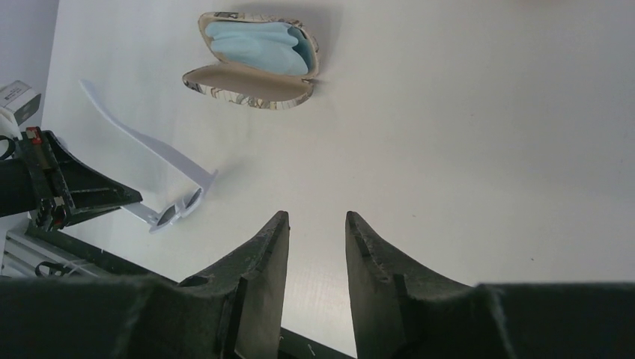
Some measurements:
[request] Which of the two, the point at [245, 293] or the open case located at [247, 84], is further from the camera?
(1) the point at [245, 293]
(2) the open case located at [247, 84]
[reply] 2
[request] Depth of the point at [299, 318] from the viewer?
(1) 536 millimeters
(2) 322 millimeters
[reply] 2
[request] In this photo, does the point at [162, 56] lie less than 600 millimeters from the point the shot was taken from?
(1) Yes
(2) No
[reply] 1
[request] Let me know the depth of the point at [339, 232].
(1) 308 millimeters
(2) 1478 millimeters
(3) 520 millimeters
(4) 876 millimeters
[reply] 1
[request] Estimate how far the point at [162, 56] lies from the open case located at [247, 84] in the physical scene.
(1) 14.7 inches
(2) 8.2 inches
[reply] 2
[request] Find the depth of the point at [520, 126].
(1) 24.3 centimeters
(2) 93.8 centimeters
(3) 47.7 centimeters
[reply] 1
